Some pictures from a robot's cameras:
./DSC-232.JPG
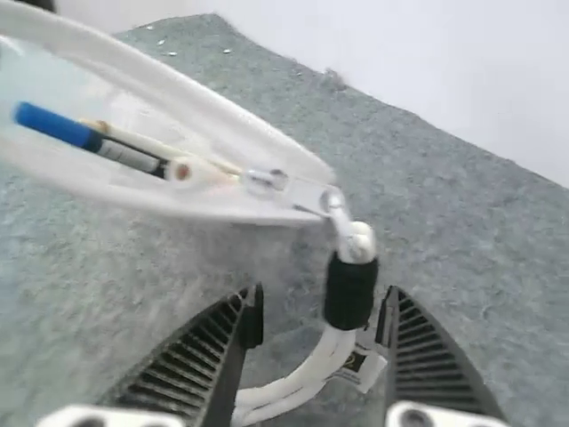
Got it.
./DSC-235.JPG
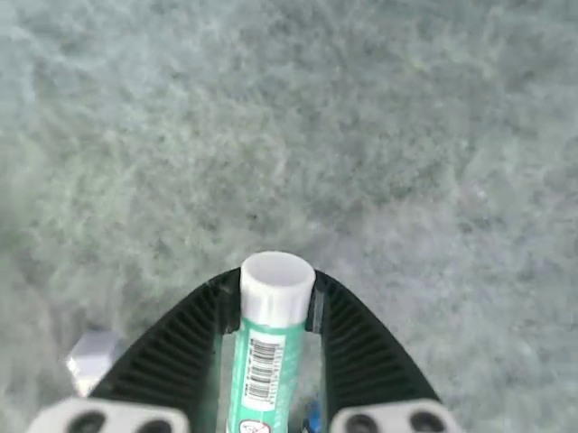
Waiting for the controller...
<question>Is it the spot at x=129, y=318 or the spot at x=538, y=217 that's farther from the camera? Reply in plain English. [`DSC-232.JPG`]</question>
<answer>The spot at x=538, y=217, I'd say.</answer>
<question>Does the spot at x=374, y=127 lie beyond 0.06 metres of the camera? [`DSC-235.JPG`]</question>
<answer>Yes.</answer>
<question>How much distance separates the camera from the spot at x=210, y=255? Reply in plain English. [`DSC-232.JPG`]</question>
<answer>0.282 metres or so.</answer>
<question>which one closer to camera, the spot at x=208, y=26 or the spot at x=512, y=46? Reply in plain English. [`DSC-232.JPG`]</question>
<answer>The spot at x=512, y=46, it seems.</answer>
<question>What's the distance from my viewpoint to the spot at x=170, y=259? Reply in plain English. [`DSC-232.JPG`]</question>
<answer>0.278 metres, roughly.</answer>
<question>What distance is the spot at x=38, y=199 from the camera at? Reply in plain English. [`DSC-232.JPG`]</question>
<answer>About 0.316 metres from the camera.</answer>
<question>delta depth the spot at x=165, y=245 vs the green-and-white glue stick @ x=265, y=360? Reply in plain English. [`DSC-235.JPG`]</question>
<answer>0.022 metres, approximately.</answer>
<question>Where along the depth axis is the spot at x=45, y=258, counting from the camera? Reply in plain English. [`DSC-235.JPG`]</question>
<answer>Close to 0.146 metres.</answer>
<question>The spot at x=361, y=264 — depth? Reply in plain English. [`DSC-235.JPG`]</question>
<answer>I'd estimate 0.138 metres.</answer>
